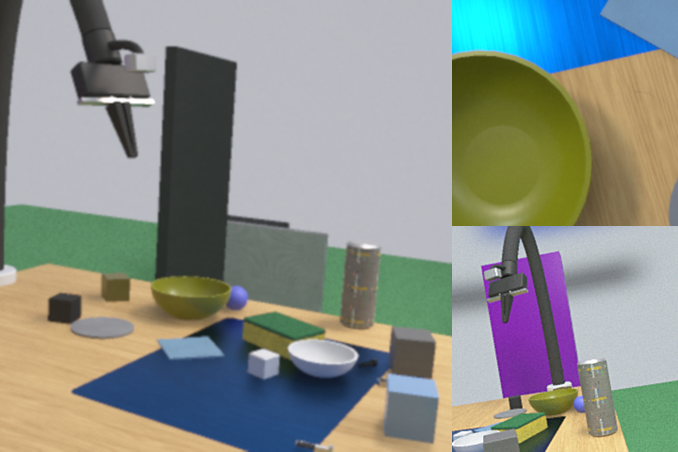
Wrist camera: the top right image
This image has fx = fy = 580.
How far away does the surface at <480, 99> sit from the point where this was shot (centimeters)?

37.5

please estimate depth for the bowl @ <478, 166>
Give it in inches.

14.9

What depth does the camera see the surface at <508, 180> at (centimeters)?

37.2

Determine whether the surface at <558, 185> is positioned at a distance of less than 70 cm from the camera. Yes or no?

Yes.

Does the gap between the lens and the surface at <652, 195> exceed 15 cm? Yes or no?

Yes.

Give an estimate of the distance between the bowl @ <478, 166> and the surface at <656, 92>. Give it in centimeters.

12.1

